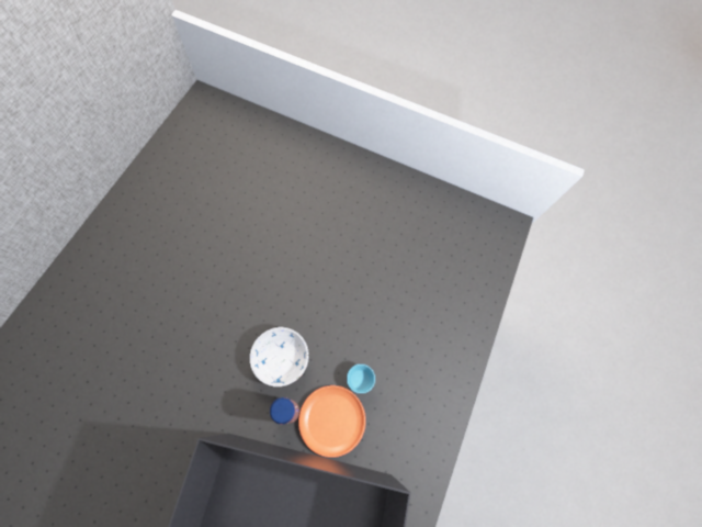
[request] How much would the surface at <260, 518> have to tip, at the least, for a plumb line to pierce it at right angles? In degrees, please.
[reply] 0
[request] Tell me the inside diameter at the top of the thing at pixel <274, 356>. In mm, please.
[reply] 131
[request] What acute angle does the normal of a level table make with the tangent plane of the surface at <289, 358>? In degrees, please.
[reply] 90
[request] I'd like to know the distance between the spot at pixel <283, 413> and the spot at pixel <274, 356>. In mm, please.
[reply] 189
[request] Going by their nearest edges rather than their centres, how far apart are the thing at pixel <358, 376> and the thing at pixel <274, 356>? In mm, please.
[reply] 101
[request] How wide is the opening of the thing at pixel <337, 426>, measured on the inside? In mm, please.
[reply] 149
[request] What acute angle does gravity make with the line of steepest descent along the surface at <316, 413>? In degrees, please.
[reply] 90
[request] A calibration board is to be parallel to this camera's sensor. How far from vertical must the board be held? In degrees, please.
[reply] 69
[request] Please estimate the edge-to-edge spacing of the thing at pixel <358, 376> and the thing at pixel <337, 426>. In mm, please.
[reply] 9
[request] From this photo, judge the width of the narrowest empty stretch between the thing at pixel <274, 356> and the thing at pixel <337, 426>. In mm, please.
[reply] 51
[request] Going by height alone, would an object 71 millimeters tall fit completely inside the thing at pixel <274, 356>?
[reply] Nope.
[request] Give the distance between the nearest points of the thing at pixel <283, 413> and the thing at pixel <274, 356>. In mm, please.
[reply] 31
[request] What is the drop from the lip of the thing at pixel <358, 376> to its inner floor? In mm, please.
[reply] 40
